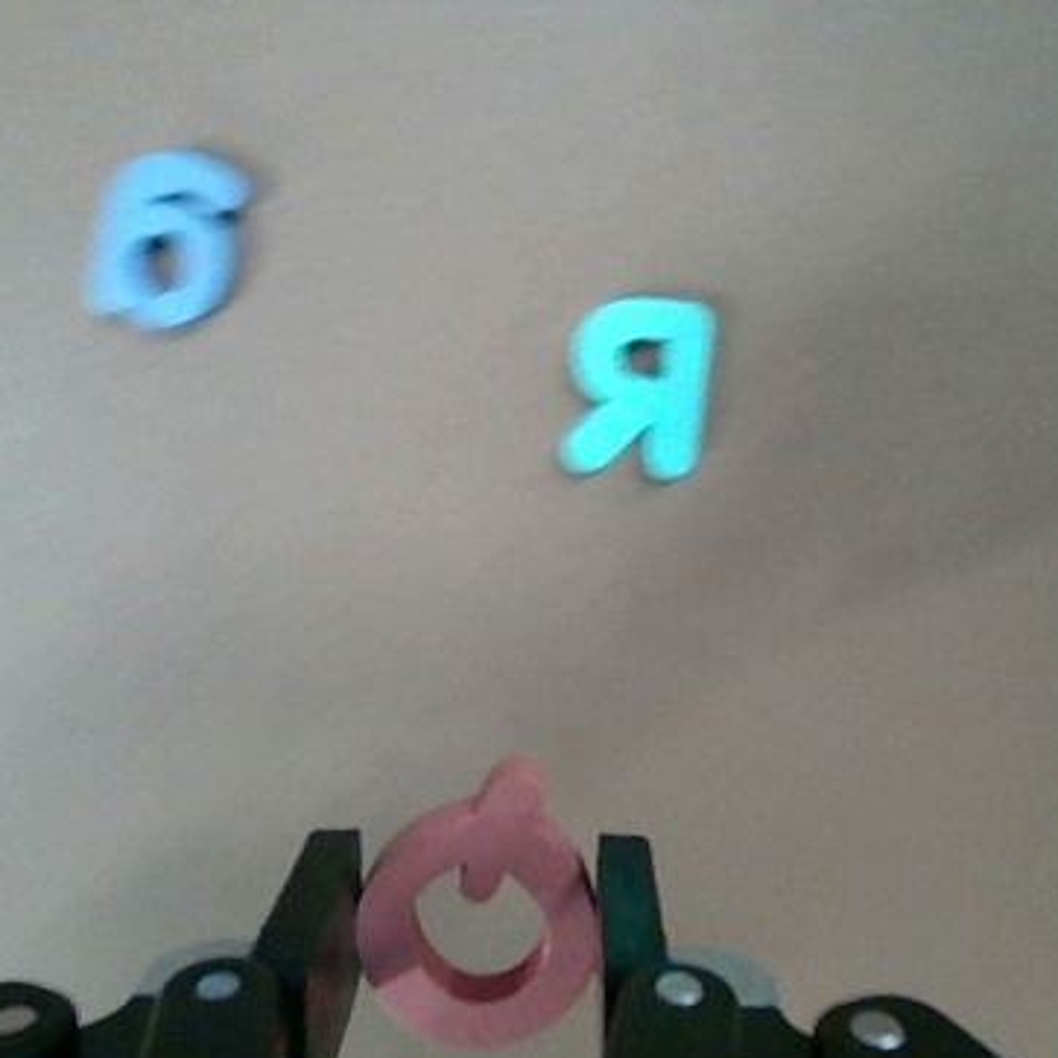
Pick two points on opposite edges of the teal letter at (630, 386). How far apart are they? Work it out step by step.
Physical size ≈ 2.5 cm
Edges: (577, 382), (705, 394)
Size in pixels = √((705 − 577)² + (394 − 382)²) = 129 px
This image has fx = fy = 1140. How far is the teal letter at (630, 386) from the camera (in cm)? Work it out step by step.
Distance from the camera = focal length × physical size ÷ size in pixels = 1140 × 2.5 ÷ 129 = 22.1 cm
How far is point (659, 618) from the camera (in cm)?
23.7
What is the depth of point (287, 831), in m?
0.25
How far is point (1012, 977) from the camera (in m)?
0.26
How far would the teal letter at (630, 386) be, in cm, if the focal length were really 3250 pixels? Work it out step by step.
Distance from the camera = focal length × physical size ÷ size in pixels = 3250 × 2.5 ÷ 129 = 63.0 cm
